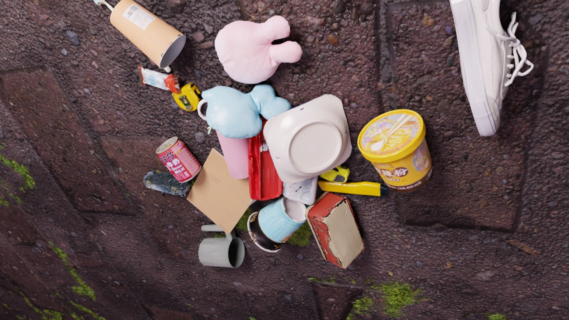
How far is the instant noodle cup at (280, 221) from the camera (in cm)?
96.7
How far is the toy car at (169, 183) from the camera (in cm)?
104.1
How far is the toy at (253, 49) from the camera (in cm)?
72.5
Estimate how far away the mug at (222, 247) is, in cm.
113.4
